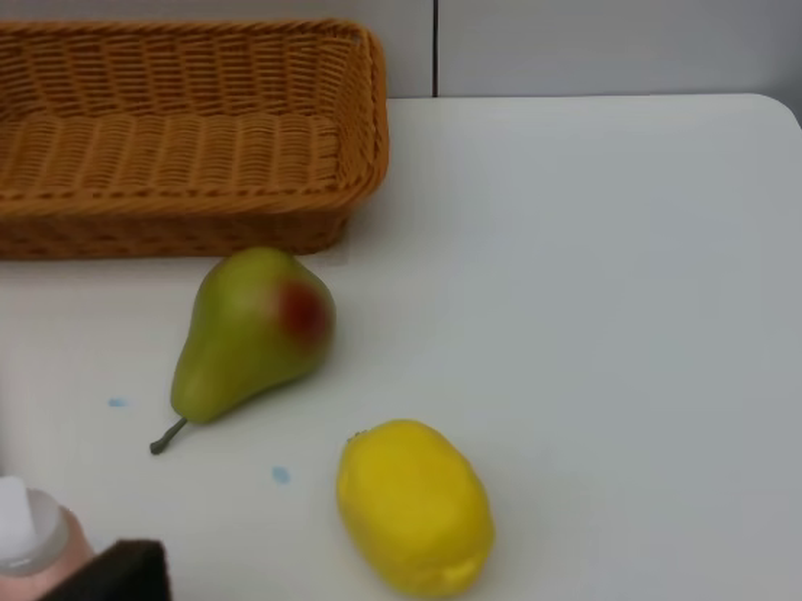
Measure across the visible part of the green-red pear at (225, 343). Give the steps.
True span ≈ 6.0 cm
Edges: (198, 292), (253, 396)
Apparent span = √((253 − 198)² + (396 − 292)²) = 118 px
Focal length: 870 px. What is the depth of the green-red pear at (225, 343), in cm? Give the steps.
Depth = focal length × true span / apparent span = 870 × 6.0 / 118 = 44.2 cm
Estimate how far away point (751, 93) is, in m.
0.678
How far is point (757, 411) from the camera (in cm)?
47.3
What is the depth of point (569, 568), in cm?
40.8
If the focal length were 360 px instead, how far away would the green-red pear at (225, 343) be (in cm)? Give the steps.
Depth = focal length × true span / apparent span = 360 × 6.0 / 118 = 18.3 cm
